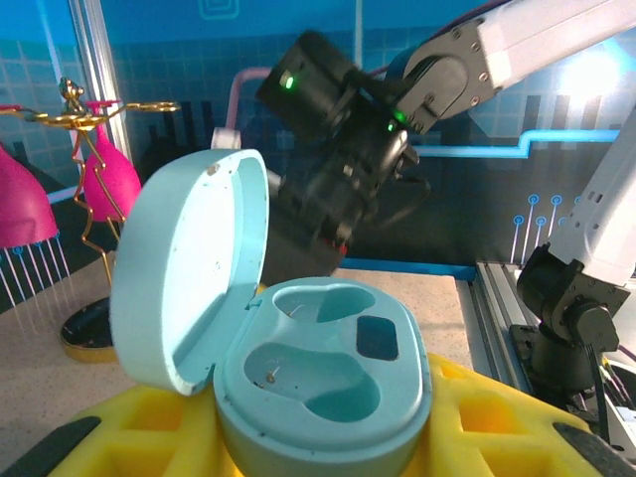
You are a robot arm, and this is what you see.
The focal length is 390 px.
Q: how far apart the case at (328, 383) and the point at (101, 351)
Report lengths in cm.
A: roughly 50.8 centimetres
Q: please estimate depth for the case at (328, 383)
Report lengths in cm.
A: roughly 7.0 centimetres
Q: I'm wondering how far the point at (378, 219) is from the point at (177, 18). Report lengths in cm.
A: roughly 51.6 centimetres
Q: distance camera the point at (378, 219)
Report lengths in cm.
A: roughly 73.3 centimetres
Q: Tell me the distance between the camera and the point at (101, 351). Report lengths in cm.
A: roughly 48.2 centimetres
